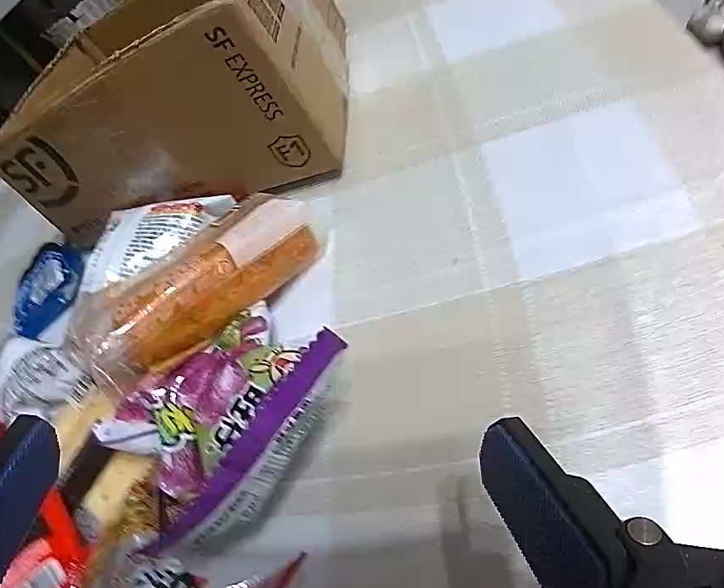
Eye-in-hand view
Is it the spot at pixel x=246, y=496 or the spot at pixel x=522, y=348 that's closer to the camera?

spot at pixel x=246, y=496

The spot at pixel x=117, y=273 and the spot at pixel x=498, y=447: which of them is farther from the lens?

spot at pixel x=117, y=273

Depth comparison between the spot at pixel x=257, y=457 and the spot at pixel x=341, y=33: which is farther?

spot at pixel x=341, y=33

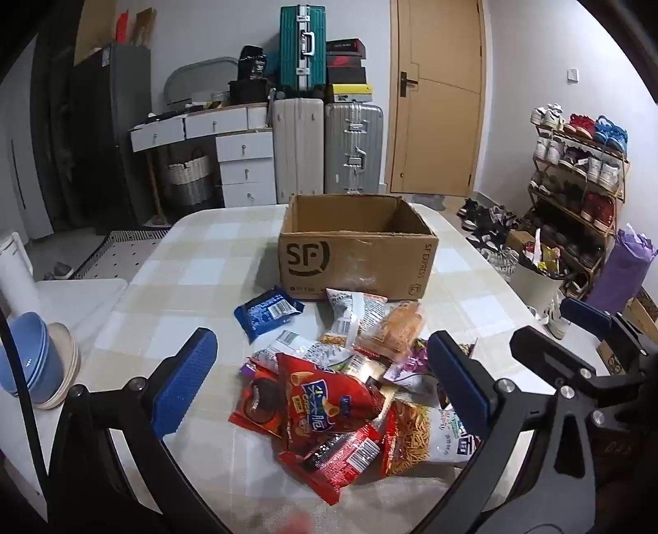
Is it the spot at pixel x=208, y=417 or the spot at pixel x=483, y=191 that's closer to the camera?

spot at pixel x=208, y=417

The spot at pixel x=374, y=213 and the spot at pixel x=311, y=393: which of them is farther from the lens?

spot at pixel x=374, y=213

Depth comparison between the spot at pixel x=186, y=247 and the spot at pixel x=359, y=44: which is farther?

spot at pixel x=359, y=44

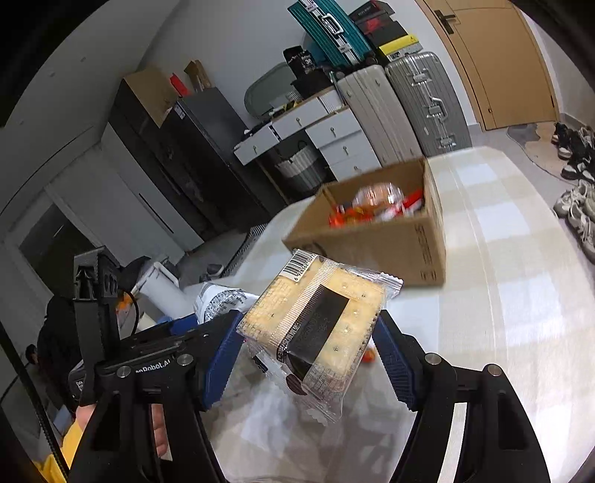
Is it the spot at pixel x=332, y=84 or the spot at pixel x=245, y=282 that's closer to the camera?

spot at pixel x=245, y=282

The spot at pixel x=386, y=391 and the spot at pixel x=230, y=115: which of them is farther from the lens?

spot at pixel x=230, y=115

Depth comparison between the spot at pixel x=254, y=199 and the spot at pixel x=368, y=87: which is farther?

spot at pixel x=254, y=199

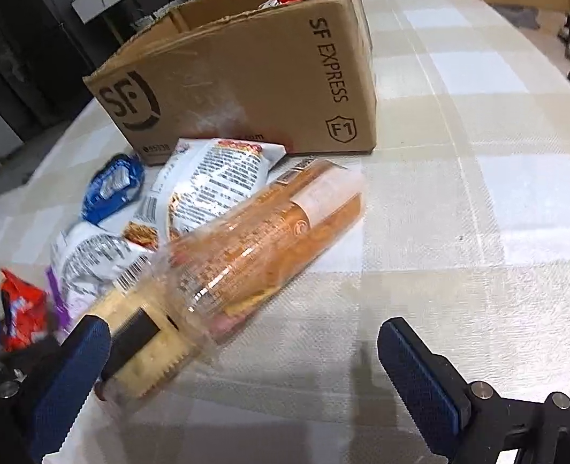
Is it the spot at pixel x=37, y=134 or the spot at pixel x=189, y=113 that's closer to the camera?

spot at pixel x=189, y=113

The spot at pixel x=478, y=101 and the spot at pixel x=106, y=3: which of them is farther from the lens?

spot at pixel x=106, y=3

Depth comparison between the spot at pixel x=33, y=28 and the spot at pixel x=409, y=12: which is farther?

spot at pixel x=33, y=28

